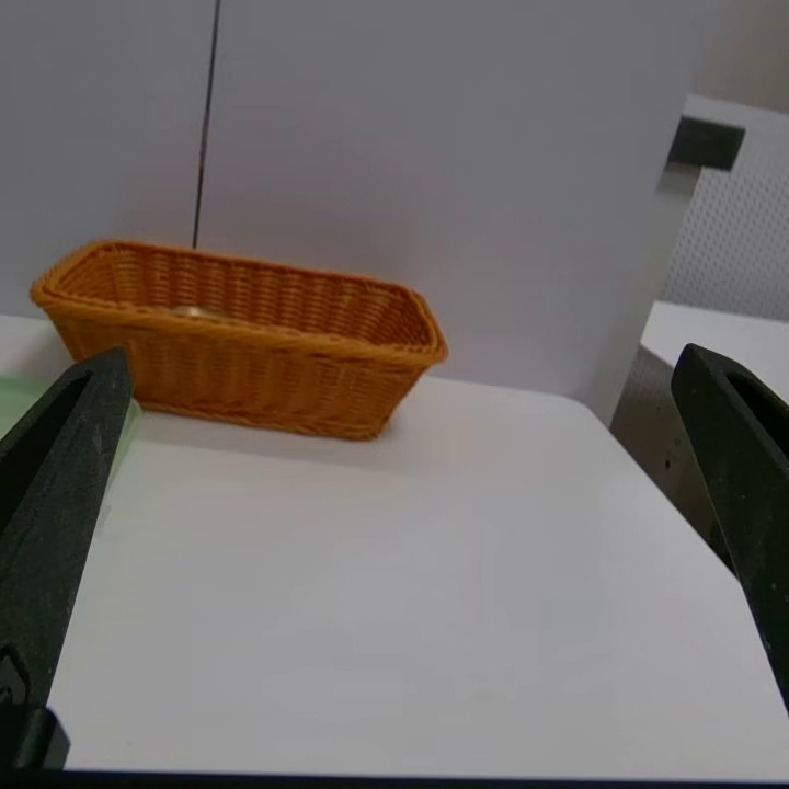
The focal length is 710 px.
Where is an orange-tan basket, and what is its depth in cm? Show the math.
Position in the image: (275, 346)
Edge pixels: (43, 309), (425, 369)
Size in the image = √((425 − 43)² + (369 − 309)²) = 387 px
Actual size ≈ 25.7 cm
Depth = focal length × actual size / size in the image = 710 × 25.7 / 387 = 47.1 cm
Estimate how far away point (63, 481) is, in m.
0.090
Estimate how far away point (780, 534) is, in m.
0.086
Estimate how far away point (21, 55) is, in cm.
57.4
